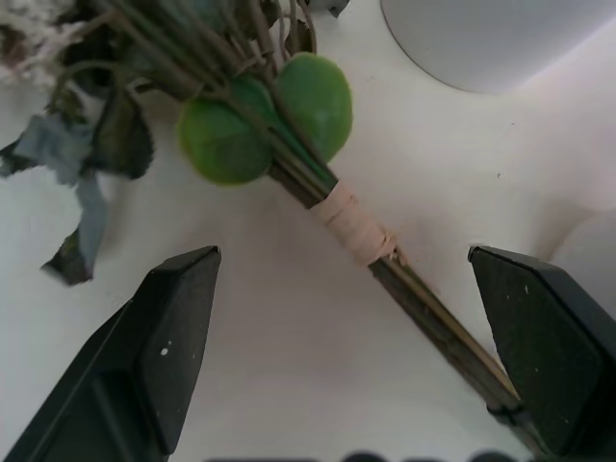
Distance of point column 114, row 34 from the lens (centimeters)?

It's 8.2 centimeters away.

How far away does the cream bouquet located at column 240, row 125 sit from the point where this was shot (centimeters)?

Around 9.2 centimeters.

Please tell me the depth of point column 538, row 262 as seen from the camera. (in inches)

Its depth is about 3.2 inches.

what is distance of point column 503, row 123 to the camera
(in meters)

Depth: 0.145 meters.

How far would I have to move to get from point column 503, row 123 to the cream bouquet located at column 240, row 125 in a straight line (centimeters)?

Somewhere around 10.8 centimeters.

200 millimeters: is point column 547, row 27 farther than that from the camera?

No

